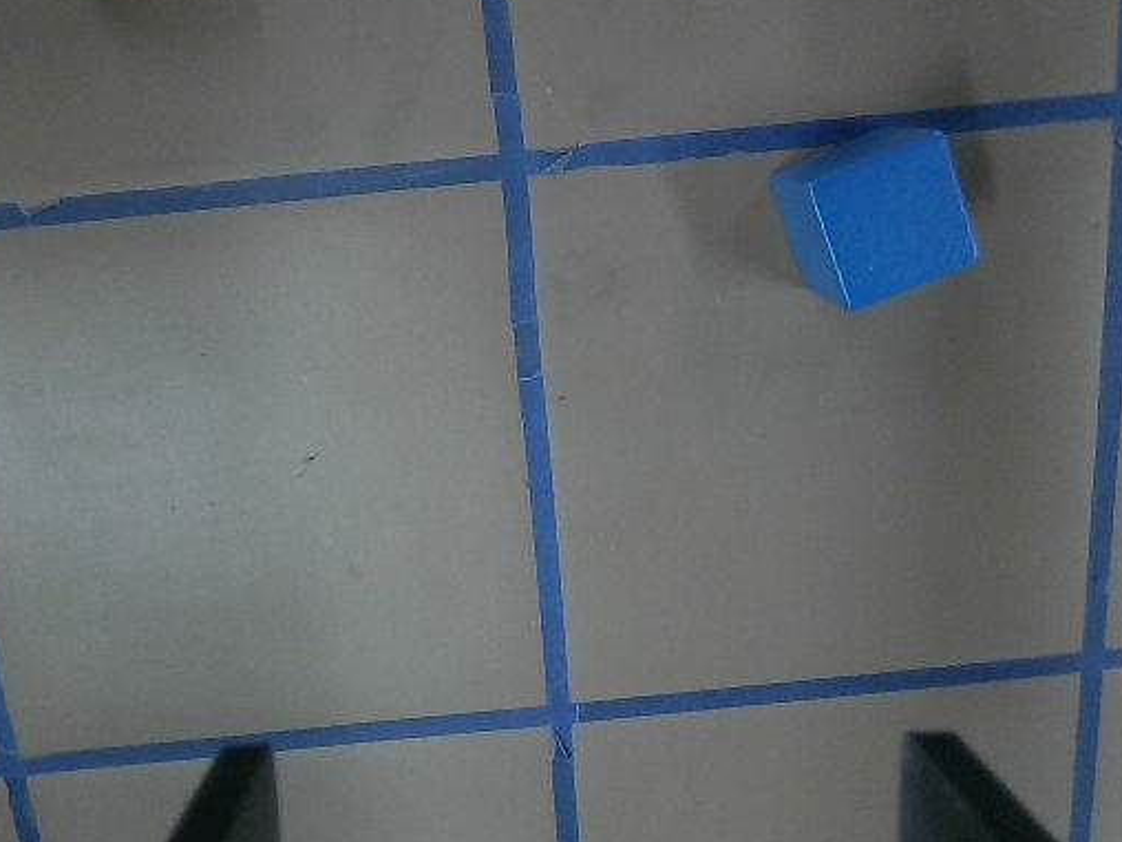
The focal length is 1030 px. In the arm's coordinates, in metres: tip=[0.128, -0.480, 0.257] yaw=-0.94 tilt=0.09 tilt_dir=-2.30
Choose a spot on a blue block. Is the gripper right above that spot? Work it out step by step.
Blue block: at (871, 208)
Going straight down, the gripper lands at: (524, 406)
Offset right in the image ≈ 0.118 m
Offset up in the image ≈ 0.079 m
Image right, in the arm's axes = (cos(yaw), sin(yaw)) = (cos(-0.94), sin(-0.94)) = (0.590, -0.808)
Image up, in the arm's axes = (-sin(yaw), cos(yaw)) = (0.808, 0.590)
Move = offset right * image right + offset up * image up = 0.118 * (0.590, -0.808) + 0.079 * (0.808, 0.590) = (0.133, -0.049) m
Goal = tip + move = (0.128, -0.480) + (0.133, -0.049) = (0.261, -0.529) m
Distance to move = sqrt(0.133^2 + (-0.049)^2) = 0.142 m
Lined up (within 0.02 m)? 0.142 >= 0.02, so no
